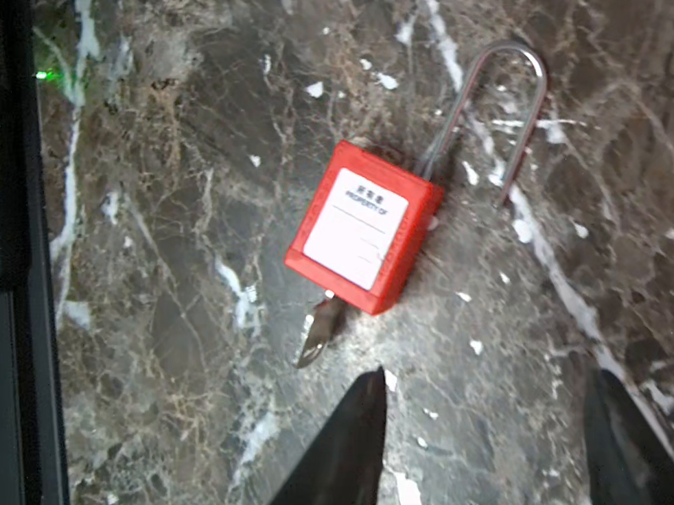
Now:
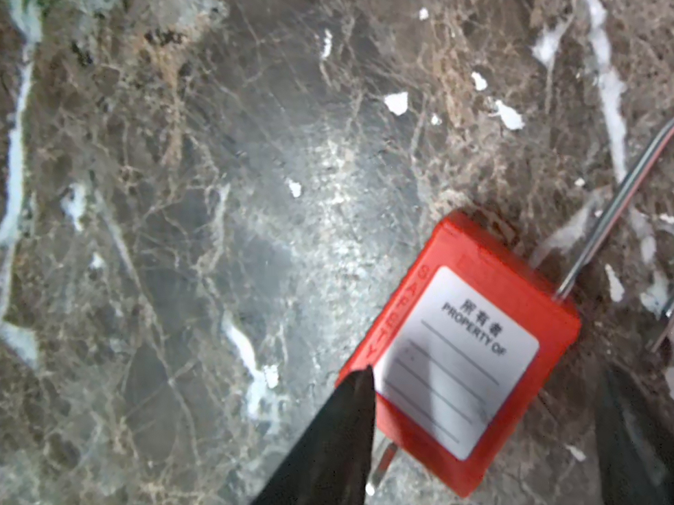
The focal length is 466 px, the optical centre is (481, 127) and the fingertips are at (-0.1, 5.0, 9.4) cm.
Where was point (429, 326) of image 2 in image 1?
[338, 208]
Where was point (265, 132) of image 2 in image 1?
[233, 128]
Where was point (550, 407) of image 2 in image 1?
[442, 268]
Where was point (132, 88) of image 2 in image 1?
[145, 121]
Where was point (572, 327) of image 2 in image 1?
[426, 186]
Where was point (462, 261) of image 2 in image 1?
[354, 161]
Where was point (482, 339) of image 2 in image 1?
[371, 207]
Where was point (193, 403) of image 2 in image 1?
[199, 327]
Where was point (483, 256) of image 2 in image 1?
[367, 156]
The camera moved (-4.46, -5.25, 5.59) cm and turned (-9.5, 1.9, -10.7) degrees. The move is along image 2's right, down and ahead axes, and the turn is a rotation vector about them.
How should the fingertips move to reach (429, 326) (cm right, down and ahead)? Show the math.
Match in image 1: (338, 208)
Lens distortion: small
Corrected for the turn = (338, 208) rotated by (9.5, -1.9, 10.7) degrees = (317, 102)
Shift in y = 102 − 326 = -224 px
Pixels from centre = 102 − 127 = -25 px
Depth = (focal length × move down − pixels from centre × move ahead) ÷ shift = (466 × (-5.25) − (-25) × 5.59) ÷ (-224) = (-2446.5 − (-139.75)) ÷ (-224) = -2306.75 ÷ (-224) = 10.3 cm
Right of the camera ≈ -1.1 cm
Down from the camera ≈ 4.1 cm
From the fingertips = (right, down, depth) − fingertips = (-1.1, 4.1, 10.3) − (-0.1, 5.0, 9.4) = (-1.0, -0.9, 0.9) cm
Between the fingers? maybe
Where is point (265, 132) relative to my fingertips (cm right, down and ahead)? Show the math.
Match in image 1: (233, 128)
Lens distortion: small
Corrected for the turn = (233, 128) rotated by (9.5, -1.9, 10.7) degrees = (219, 0)
Shift in y = 0 − 132 = -132 px
Pixels from centre = 0 − 127 = -127 px
Depth = (focal length × move down − pixels from centre × move ahead) ÷ shift = (466 × (-5.25) − (-127) × 5.59) ÷ (-132) = (-2446.5 − (-709.93)) ÷ (-132) = -1736.57 ÷ (-132) = 13.2 cm
Right of the camera = (x − centre x) × depth ÷ focal length = (265 − 481) × 13.2 ÷ 466 = -6.1 cm
Down from the camera = (y − centre y) × depth ÷ focal length = (132 − 127) × 13.2 ÷ 466 = 0.1 cm
From the fingertips = (right, down, depth) − fingertips = (-6.1, 0.1, 13.2) − (-0.1, 5.0, 9.4) = (-6.0, -4.9, 3.8) cm
Between the fingers? no
